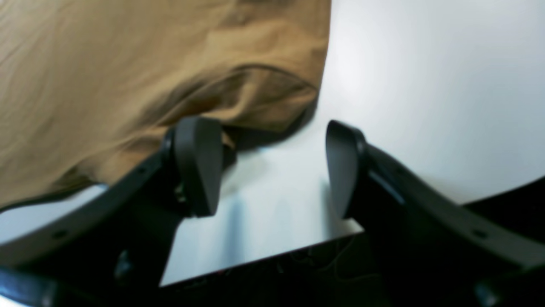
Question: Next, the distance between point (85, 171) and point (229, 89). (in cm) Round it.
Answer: 14 centimeters.

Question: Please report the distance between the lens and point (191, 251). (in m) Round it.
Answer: 0.16 meters.

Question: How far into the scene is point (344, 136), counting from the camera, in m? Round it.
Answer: 0.09 meters.

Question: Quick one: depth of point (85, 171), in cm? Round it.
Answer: 19 centimeters.

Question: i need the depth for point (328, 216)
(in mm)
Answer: 148 millimeters.

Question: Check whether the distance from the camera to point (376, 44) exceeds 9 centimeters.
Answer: Yes.

